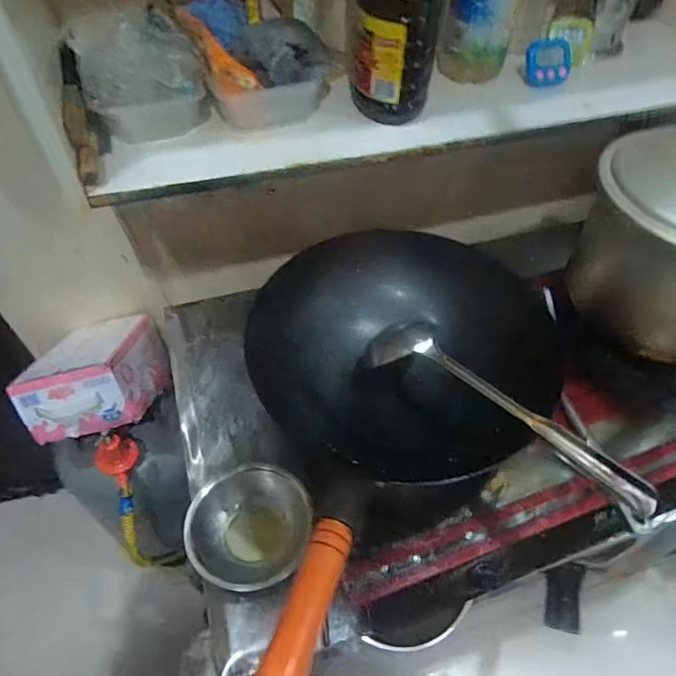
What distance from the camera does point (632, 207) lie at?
0.590 meters

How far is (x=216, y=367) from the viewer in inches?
32.59

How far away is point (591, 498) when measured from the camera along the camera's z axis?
606mm

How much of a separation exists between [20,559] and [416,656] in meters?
1.104

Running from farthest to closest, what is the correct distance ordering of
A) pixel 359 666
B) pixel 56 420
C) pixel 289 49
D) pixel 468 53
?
pixel 359 666 > pixel 56 420 > pixel 468 53 > pixel 289 49

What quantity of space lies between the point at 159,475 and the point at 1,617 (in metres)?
0.760

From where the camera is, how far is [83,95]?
623mm

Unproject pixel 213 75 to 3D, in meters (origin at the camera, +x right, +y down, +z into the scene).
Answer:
(-0.149, -0.315, 0.621)

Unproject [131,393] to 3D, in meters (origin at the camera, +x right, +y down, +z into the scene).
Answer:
(-0.360, 0.098, 0.893)

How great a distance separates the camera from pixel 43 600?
55.99 inches

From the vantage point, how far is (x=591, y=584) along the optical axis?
1.293 m

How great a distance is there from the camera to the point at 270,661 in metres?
0.339

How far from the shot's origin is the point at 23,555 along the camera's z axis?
1425 mm

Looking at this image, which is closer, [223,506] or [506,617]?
[223,506]

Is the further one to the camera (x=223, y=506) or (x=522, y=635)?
(x=522, y=635)

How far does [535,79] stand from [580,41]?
0.114 m

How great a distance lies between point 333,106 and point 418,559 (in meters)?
0.604

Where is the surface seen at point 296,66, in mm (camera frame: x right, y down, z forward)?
(-50, -332, 634)

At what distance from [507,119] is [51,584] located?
63.88 inches

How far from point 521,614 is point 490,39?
4.271 feet

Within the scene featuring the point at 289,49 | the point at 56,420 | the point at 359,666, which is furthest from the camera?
the point at 359,666

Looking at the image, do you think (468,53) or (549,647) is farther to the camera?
(549,647)

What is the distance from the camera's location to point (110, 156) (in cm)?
61.5
